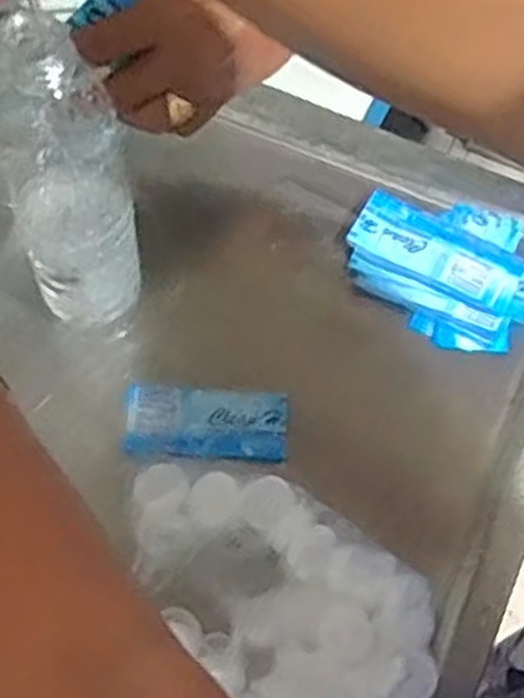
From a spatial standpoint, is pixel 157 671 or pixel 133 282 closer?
pixel 157 671

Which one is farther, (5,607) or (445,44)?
(445,44)

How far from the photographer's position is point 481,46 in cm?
29.8

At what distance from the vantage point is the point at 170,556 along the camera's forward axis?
45.9 cm

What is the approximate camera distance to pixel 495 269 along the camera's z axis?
564mm

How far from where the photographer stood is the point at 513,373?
0.535 meters

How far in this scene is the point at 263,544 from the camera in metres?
0.468

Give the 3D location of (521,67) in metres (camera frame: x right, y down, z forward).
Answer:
(0.084, -0.088, 0.294)

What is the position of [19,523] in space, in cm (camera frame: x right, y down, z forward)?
(-9.1, 6.7, 30.4)

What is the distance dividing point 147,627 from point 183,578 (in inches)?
7.02

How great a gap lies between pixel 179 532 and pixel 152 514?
19 mm

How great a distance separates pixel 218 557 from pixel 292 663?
0.250 feet

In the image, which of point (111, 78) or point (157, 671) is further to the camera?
point (111, 78)

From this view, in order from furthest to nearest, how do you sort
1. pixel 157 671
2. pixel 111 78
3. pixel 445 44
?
pixel 111 78 → pixel 445 44 → pixel 157 671

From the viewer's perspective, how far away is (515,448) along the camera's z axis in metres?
0.515

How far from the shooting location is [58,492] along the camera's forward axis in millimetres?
337

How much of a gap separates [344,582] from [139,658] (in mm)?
198

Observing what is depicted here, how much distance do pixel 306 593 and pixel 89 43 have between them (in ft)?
1.074

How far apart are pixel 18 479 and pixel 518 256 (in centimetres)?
37.9

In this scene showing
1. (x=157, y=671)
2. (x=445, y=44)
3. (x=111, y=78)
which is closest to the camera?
(x=157, y=671)

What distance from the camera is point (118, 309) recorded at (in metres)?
0.524

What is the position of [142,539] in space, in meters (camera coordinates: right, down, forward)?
(-0.069, 0.111, 0.464)

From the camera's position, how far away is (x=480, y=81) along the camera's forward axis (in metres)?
0.303
